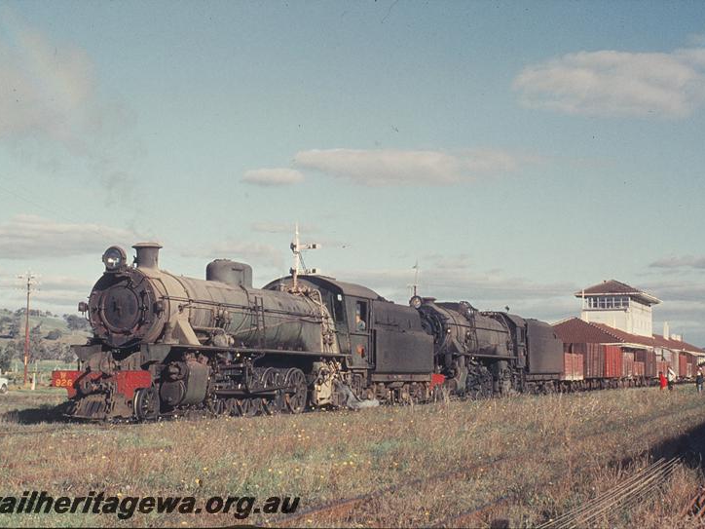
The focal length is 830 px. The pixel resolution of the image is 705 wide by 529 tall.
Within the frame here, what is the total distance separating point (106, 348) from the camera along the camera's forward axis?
20767mm

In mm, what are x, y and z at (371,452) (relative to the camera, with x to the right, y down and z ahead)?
(342, 3383, 14957)

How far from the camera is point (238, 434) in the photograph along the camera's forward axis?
16386mm

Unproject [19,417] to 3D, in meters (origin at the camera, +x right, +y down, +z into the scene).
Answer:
(-8.91, 4.10, 22.46)

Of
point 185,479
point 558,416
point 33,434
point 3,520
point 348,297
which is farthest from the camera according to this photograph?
point 348,297

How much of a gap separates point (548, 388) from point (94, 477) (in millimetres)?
33847

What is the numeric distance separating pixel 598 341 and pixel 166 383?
177 ft

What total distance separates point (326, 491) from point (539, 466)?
431 cm

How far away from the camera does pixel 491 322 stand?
37115 mm

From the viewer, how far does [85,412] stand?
63.8 feet

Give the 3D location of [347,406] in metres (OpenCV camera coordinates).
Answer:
(-0.17, 4.46, 26.07)

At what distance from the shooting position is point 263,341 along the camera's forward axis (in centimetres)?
2313

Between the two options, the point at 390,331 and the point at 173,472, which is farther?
the point at 390,331

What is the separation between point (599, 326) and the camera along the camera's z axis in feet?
229

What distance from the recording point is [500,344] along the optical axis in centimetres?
3723

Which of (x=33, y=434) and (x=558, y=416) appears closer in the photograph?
(x=33, y=434)

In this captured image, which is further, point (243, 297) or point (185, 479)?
point (243, 297)

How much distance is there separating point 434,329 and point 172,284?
14.4 meters

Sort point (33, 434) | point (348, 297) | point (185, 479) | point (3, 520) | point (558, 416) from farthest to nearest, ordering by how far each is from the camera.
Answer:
point (348, 297) > point (558, 416) > point (33, 434) > point (185, 479) > point (3, 520)

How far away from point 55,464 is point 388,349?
1674 centimetres

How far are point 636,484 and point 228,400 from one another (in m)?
12.6

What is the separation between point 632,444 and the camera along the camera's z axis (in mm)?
16560

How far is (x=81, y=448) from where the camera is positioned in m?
14.3
